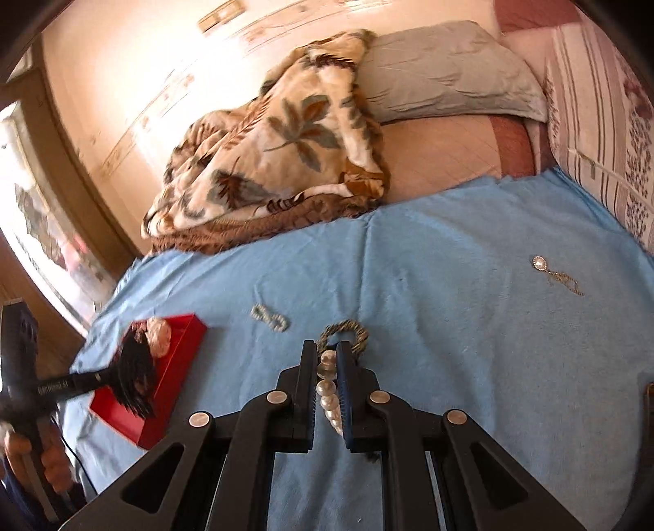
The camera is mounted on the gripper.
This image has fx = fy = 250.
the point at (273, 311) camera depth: 35.3 cm
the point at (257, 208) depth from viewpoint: 50.4 cm
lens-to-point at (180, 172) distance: 72.2 cm
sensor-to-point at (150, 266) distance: 66.7 cm
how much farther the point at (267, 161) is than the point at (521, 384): 27.3 cm
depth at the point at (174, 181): 58.0 cm
